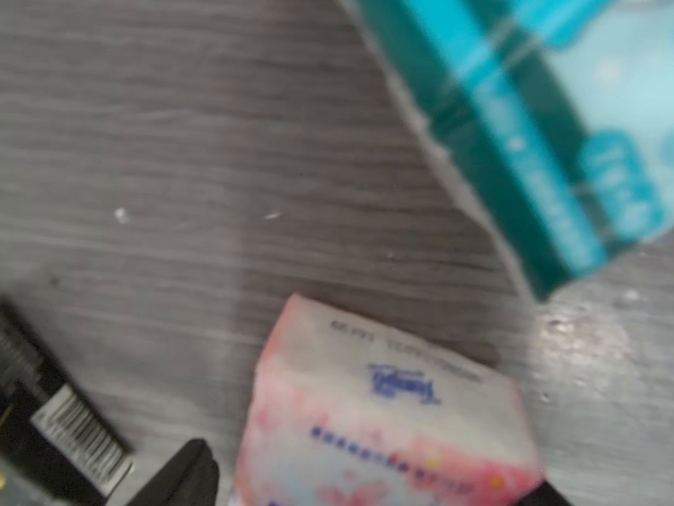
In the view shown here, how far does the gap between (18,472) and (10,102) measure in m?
0.085

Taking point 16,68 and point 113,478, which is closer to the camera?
point 16,68

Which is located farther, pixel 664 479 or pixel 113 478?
pixel 113 478

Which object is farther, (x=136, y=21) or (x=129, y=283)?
(x=129, y=283)

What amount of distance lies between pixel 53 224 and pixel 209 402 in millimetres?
57

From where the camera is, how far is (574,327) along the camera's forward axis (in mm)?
77

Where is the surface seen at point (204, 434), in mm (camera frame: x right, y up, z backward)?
(-39, -50, -107)

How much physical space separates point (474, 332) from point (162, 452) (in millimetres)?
99

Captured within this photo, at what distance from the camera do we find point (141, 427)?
0.364 feet

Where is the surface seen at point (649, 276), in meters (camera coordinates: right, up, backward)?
(0.061, -0.004, -0.071)

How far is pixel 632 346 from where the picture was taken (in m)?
0.077

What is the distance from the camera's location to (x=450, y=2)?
0.038 m

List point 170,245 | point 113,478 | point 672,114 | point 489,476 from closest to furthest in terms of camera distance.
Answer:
1. point 672,114
2. point 489,476
3. point 170,245
4. point 113,478

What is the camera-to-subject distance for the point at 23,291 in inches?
3.85

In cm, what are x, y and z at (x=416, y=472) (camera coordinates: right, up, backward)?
(1.3, -3.4, -6.0)

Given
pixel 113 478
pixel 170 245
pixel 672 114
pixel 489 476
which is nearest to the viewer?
pixel 672 114

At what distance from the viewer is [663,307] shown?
73 millimetres

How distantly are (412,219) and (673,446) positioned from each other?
0.079m

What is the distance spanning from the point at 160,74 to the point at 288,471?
7.3 centimetres

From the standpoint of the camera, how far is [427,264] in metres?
0.077

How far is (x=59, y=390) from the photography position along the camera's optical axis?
10.7 cm

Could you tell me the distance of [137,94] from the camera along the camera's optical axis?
0.240 feet
